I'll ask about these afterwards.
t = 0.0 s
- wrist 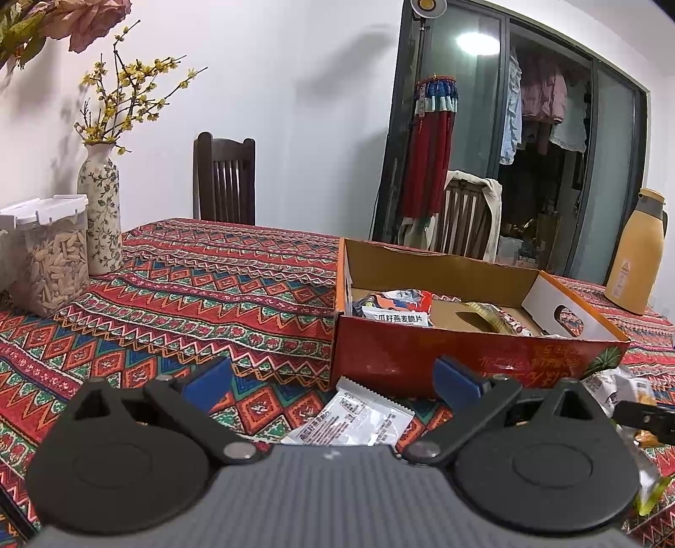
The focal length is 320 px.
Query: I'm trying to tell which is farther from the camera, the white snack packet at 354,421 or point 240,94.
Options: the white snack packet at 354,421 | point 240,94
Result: point 240,94
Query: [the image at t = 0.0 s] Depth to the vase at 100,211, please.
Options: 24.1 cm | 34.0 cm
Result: 34.0 cm
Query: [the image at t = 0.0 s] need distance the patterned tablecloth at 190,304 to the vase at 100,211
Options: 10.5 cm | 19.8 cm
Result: 19.8 cm
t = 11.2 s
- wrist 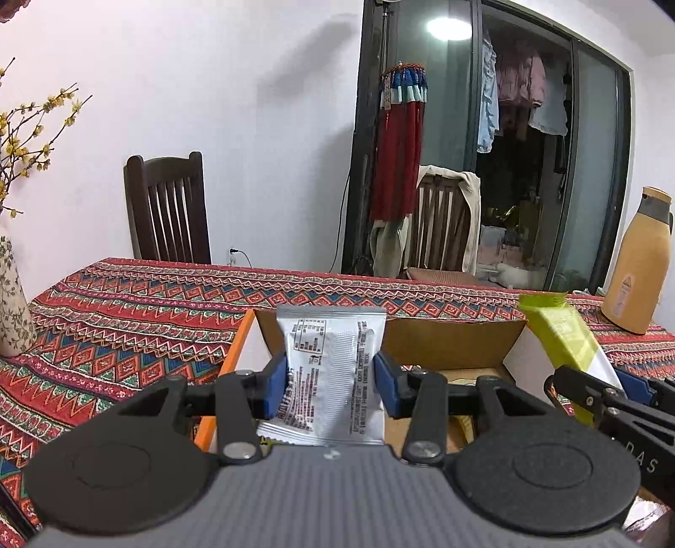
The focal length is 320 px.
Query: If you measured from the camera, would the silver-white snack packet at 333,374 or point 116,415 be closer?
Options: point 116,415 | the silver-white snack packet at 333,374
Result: point 116,415
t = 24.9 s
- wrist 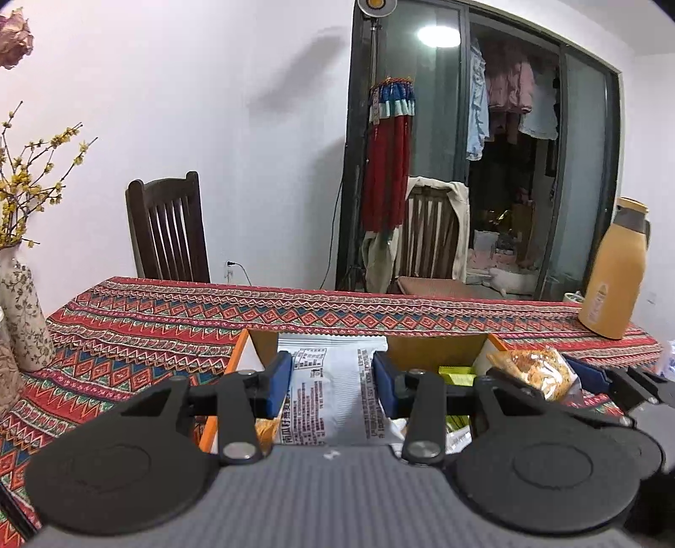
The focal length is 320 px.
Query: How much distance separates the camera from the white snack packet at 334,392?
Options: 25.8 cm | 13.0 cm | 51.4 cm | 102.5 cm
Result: 13.0 cm
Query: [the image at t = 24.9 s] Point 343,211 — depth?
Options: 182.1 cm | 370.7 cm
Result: 182.1 cm
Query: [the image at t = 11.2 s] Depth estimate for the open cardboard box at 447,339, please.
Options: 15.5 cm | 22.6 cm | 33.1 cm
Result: 33.1 cm
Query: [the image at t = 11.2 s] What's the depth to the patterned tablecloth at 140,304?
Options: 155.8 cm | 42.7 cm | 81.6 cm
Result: 42.7 cm
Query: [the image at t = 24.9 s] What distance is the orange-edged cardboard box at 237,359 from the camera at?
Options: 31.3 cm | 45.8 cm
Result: 31.3 cm
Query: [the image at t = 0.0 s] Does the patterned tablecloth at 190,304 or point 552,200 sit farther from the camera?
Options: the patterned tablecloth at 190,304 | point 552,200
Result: point 552,200
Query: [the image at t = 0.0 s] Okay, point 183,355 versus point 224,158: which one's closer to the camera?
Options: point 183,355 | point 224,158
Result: point 183,355
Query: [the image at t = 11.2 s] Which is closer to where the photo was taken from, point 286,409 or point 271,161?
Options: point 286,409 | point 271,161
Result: point 286,409
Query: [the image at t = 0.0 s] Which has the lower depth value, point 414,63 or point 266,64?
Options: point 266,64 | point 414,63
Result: point 266,64
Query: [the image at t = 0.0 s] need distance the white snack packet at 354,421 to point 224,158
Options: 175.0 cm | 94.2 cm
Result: 94.2 cm
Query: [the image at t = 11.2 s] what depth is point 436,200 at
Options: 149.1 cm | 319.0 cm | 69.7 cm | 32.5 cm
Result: 149.1 cm
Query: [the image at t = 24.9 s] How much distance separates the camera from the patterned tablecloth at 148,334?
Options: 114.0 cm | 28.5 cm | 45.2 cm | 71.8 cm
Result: 45.2 cm
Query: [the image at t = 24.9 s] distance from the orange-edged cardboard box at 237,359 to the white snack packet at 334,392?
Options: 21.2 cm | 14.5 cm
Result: 21.2 cm
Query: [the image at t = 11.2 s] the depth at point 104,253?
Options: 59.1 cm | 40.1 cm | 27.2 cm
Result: 59.1 cm
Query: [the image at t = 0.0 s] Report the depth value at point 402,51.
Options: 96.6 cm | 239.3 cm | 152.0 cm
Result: 152.0 cm
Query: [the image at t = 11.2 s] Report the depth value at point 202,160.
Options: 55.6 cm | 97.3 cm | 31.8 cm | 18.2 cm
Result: 97.3 cm
